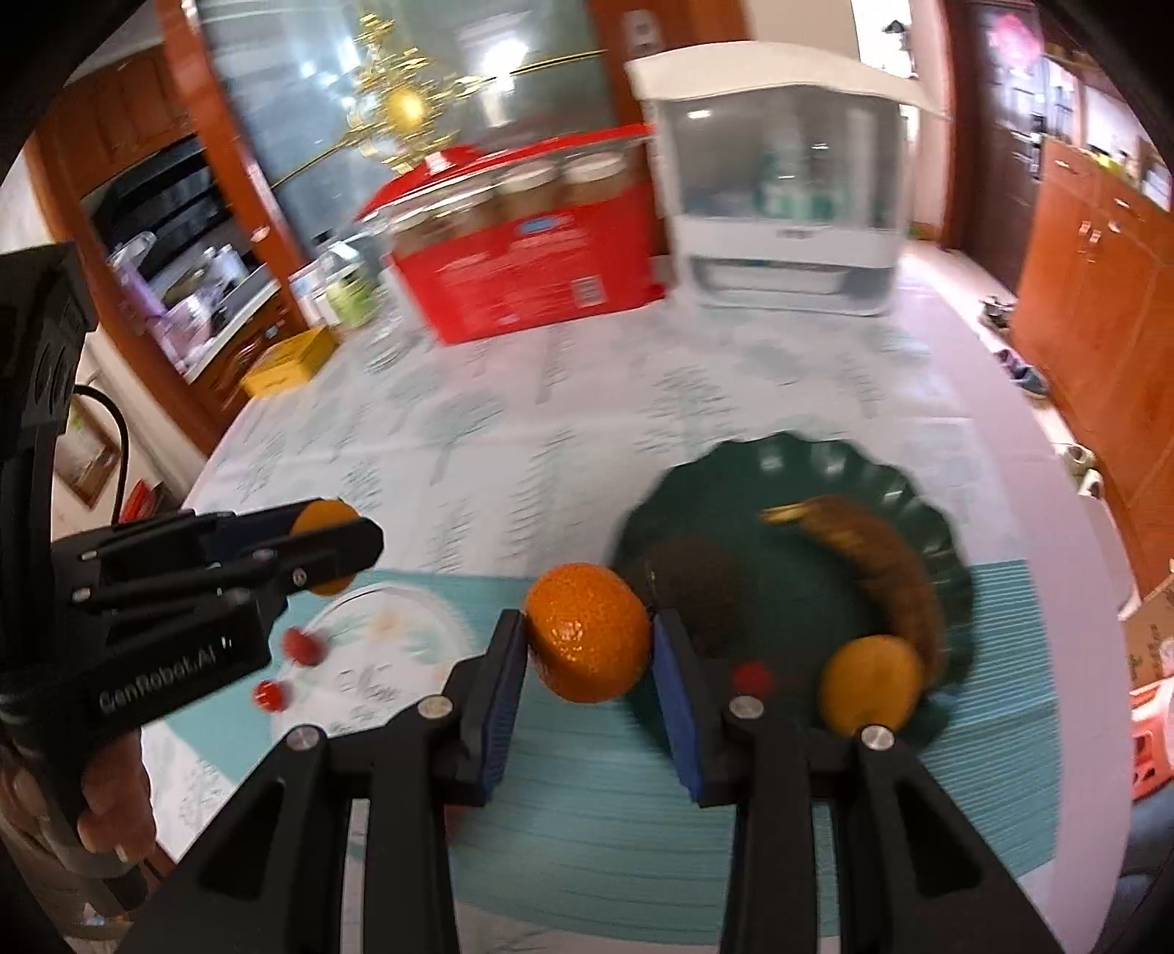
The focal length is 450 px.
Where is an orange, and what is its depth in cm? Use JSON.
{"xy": [588, 624], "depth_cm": 11.3}
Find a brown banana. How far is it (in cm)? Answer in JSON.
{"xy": [894, 577], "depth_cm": 21.0}
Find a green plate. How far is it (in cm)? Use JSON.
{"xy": [784, 601], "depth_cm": 24.8}
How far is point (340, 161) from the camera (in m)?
0.479
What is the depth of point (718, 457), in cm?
30.2
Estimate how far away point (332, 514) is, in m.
0.151
